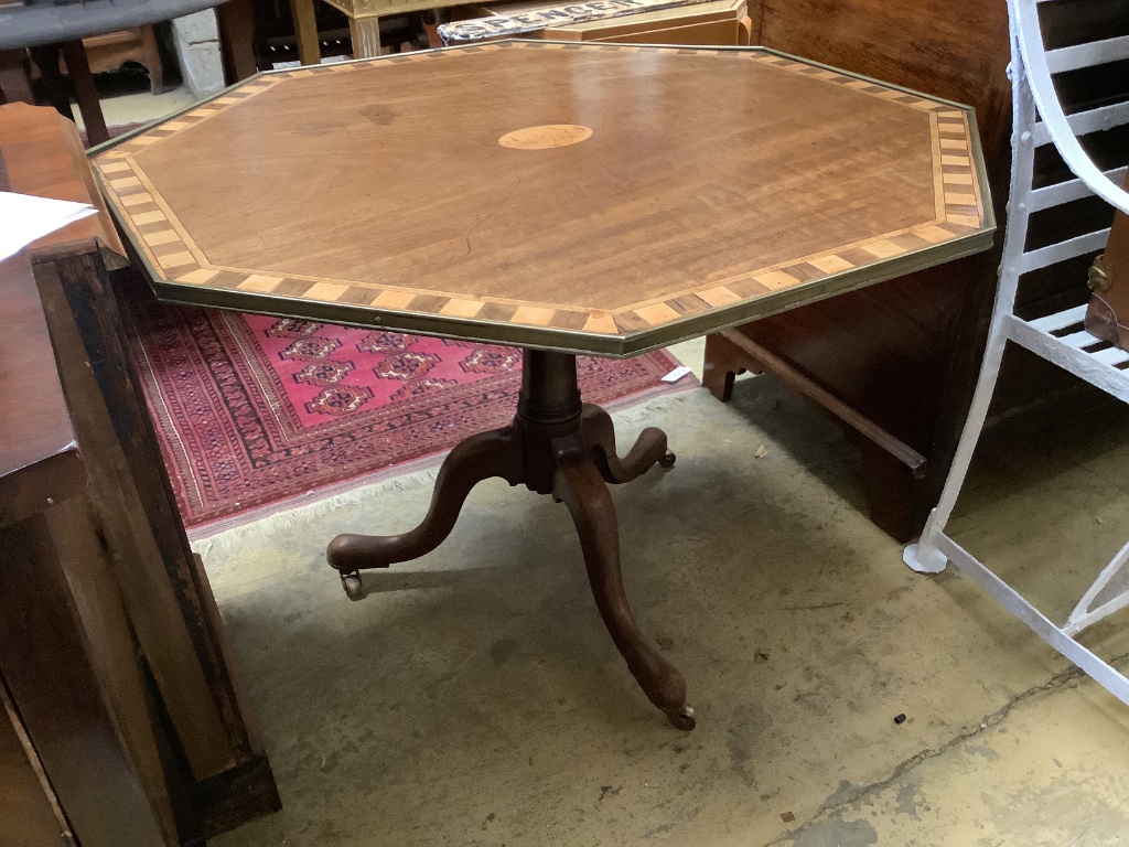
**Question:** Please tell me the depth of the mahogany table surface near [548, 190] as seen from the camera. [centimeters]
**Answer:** About 143.8 centimeters.

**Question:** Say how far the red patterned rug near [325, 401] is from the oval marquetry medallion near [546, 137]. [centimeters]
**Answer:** About 91.0 centimeters.

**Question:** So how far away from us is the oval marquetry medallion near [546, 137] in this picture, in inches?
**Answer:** About 61.9 inches.

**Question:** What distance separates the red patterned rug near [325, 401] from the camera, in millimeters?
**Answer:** About 2326 millimeters.

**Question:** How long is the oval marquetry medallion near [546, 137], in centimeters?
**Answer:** About 11.3 centimeters.

